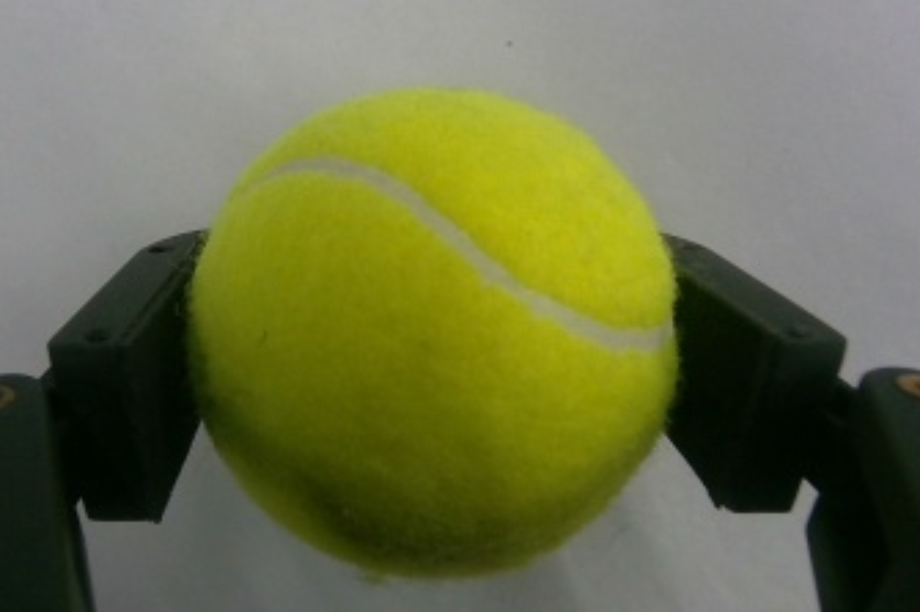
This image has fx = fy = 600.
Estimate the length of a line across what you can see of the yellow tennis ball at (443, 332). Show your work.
Actual size ≈ 6.3 cm
Endpoints: (190, 332), (671, 332)
Size in the image = 671 − 190 = 481 px
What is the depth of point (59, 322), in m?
0.12
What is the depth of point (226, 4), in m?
0.12
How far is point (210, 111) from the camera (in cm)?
11.6
